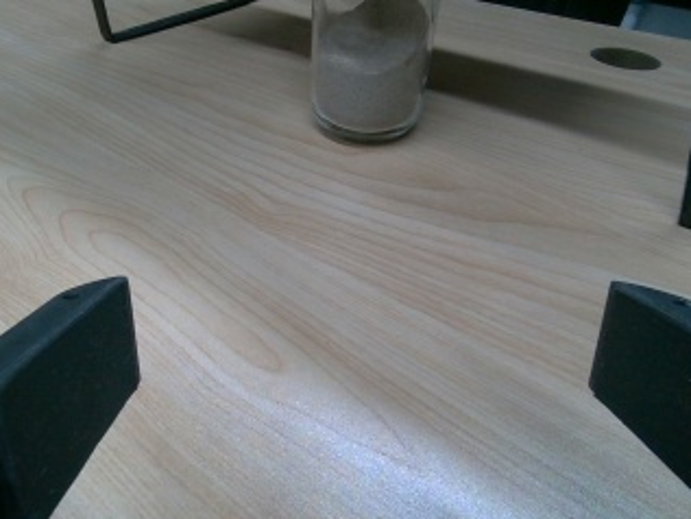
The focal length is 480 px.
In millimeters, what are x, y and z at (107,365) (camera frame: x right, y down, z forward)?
(-40, 18, 77)

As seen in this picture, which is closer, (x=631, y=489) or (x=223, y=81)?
(x=631, y=489)

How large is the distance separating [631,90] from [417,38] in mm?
176

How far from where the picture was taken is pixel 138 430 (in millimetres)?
120

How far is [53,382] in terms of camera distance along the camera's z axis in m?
0.062

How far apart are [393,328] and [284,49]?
256mm

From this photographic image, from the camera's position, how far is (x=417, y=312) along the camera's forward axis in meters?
0.156

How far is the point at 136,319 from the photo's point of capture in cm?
14.6

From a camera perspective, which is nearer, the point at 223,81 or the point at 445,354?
the point at 445,354

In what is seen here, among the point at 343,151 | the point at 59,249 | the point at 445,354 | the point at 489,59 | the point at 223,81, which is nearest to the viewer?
the point at 445,354

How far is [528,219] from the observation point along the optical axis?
0.198 metres

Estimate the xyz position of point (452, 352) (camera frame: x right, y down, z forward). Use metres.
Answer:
(0.032, 0.028, 0.146)

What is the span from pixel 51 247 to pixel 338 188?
115 mm

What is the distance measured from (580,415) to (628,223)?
0.102m

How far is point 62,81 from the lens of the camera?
27.4cm

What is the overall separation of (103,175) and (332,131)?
0.357ft

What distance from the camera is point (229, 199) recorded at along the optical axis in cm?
19.7

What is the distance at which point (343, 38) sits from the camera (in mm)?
203

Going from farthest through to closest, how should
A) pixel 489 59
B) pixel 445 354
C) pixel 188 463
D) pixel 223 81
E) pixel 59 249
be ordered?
pixel 489 59 → pixel 223 81 → pixel 59 249 → pixel 445 354 → pixel 188 463

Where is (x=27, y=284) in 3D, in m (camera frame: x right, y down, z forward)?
(-0.108, 0.008, 0.154)

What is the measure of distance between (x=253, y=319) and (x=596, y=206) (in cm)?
15.4

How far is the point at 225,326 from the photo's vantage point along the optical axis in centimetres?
14.7

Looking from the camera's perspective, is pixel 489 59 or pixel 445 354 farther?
pixel 489 59
